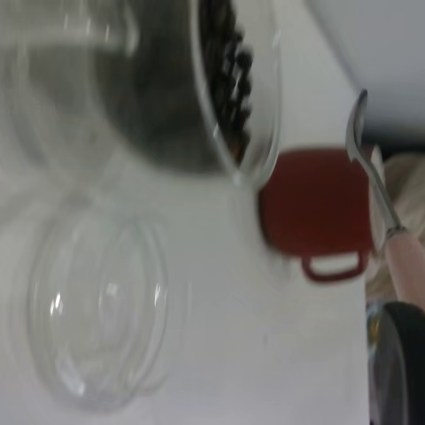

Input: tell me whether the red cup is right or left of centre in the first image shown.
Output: Right
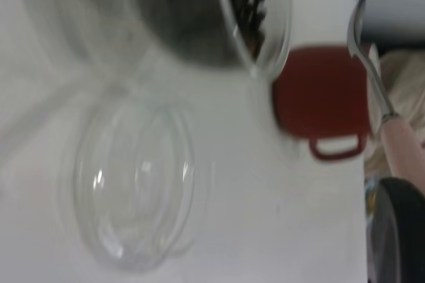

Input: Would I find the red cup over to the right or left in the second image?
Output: Right
